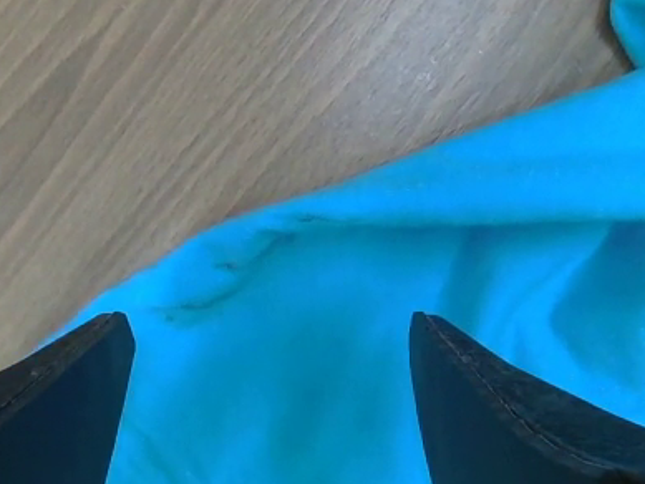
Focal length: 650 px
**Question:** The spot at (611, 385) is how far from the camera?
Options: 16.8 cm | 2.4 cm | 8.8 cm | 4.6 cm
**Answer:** 16.8 cm

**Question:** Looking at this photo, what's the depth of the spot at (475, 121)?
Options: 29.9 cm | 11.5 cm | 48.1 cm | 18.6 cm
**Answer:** 18.6 cm

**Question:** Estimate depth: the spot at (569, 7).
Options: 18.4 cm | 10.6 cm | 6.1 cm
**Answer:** 18.4 cm

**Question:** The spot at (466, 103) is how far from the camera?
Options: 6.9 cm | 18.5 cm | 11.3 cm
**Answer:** 18.5 cm

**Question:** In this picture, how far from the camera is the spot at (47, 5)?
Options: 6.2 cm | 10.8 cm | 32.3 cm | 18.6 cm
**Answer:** 18.6 cm

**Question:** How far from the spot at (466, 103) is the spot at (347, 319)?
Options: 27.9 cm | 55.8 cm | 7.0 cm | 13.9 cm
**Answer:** 7.0 cm

